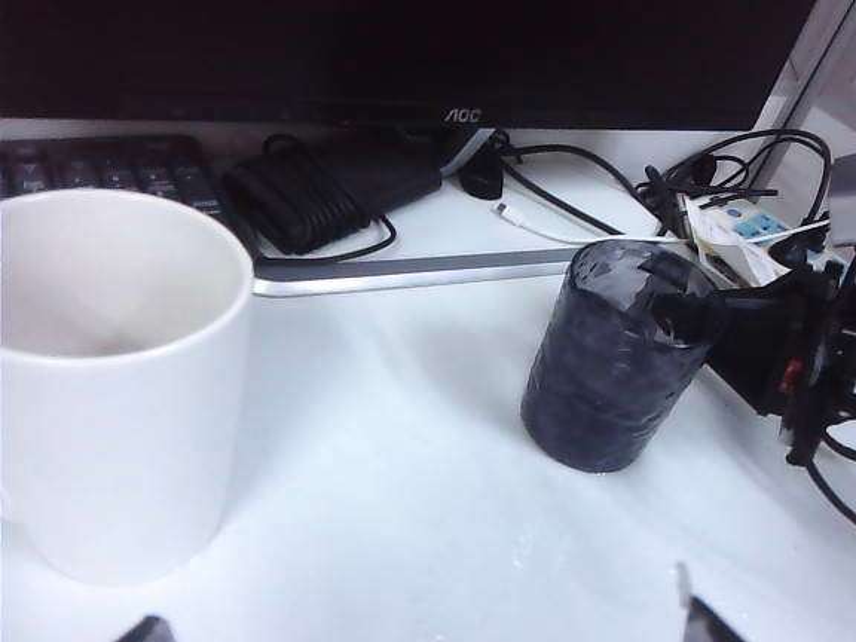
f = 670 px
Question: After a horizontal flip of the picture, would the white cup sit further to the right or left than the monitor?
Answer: right

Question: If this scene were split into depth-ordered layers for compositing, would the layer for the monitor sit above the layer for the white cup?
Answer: no

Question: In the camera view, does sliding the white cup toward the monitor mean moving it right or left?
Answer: right

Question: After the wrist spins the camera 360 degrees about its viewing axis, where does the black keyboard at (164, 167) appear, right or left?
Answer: left

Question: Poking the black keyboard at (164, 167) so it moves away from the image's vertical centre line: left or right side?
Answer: right

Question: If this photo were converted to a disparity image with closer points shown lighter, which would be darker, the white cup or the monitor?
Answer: the monitor

